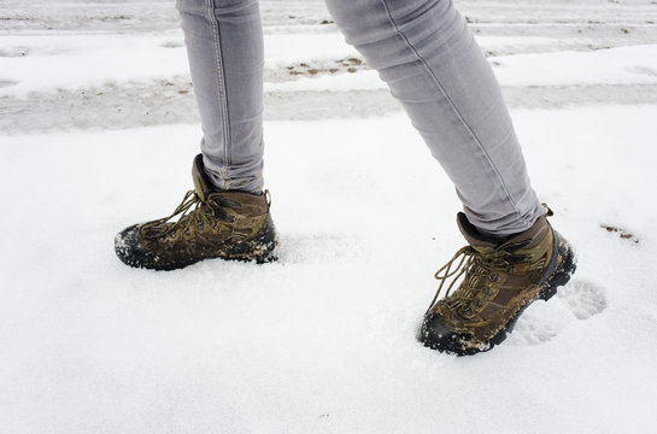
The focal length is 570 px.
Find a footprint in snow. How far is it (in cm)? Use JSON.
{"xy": [558, 312], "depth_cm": 96.2}
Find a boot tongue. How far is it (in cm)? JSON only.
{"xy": [200, 179], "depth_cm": 97.4}
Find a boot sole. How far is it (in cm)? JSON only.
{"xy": [233, 252], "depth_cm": 104.0}
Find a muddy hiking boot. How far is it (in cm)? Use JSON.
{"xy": [203, 229], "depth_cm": 101.7}
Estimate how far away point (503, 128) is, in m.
0.746
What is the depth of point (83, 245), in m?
1.086
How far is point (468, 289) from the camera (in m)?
0.894
